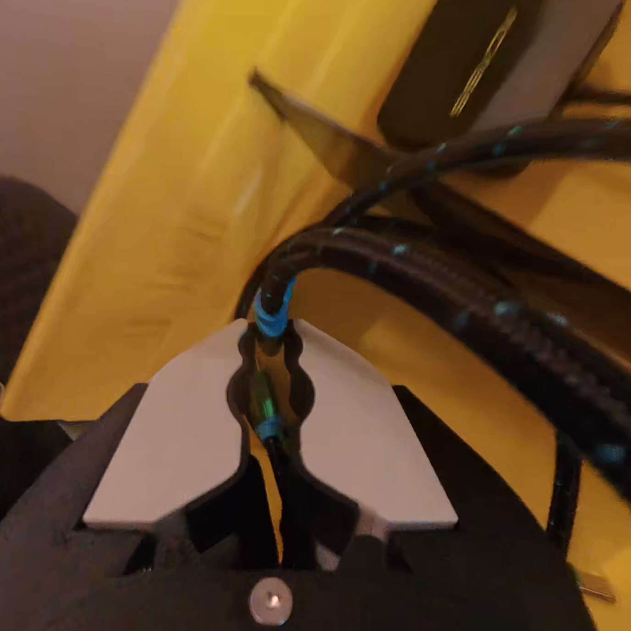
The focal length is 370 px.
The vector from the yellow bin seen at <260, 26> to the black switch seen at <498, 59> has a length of 9 centimetres.
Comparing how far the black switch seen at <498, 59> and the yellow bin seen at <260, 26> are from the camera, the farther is the black switch.
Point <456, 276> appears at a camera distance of 6 centimetres.
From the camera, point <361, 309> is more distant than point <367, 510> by 12 centimetres.
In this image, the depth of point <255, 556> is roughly 13 centimetres.
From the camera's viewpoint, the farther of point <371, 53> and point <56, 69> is point <56, 69>.
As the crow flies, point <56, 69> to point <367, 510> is 33 centimetres.
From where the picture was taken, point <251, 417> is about 17 centimetres away.
